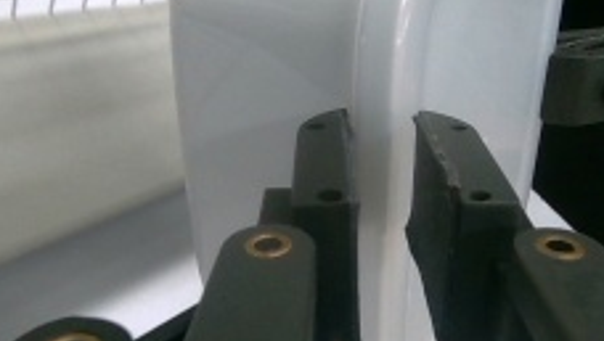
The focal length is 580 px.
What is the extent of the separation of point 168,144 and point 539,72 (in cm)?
24.8

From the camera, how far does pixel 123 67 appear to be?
1.319ft

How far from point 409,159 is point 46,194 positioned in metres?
0.249

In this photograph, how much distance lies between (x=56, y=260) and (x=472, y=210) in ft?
0.923

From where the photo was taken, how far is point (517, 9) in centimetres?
17.5

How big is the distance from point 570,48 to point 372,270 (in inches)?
4.74

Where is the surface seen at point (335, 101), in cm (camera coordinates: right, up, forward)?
(0.8, 1.6, 13.3)

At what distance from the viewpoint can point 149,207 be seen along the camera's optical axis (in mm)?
358

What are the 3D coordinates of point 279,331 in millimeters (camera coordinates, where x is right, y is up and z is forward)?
(-2, -17, 60)

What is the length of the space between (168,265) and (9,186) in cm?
9.3

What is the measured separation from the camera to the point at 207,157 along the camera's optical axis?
0.171 metres

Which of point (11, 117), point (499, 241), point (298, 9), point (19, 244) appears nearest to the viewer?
point (499, 241)

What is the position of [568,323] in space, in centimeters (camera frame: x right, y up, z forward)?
(2.9, -1.6, 5.9)

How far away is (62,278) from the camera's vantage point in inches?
12.10

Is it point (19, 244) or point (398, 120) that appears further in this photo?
point (19, 244)

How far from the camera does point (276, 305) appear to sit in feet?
0.210

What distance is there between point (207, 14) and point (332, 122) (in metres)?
0.066

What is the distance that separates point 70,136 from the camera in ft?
1.136

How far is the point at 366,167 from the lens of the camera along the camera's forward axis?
0.125 m

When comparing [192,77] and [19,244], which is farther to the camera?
[19,244]

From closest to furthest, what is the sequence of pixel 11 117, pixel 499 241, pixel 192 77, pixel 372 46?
pixel 499 241
pixel 372 46
pixel 192 77
pixel 11 117

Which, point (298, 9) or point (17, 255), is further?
point (17, 255)

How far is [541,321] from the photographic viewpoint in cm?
6.4
